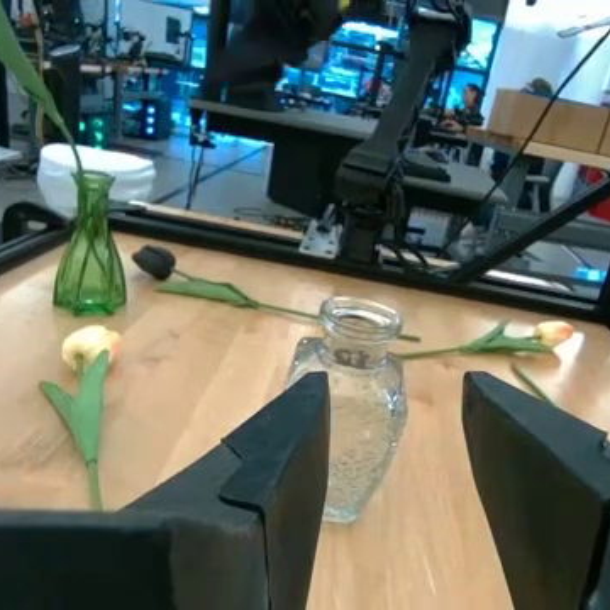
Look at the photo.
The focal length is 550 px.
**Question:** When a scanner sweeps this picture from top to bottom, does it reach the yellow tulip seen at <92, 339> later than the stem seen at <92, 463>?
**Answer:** no

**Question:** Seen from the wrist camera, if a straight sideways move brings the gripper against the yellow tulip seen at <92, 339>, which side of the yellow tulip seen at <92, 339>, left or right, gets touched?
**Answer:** right

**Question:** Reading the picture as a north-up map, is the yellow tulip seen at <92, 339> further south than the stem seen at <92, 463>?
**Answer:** no

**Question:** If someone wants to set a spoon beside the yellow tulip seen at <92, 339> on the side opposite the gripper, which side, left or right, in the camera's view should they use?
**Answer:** left

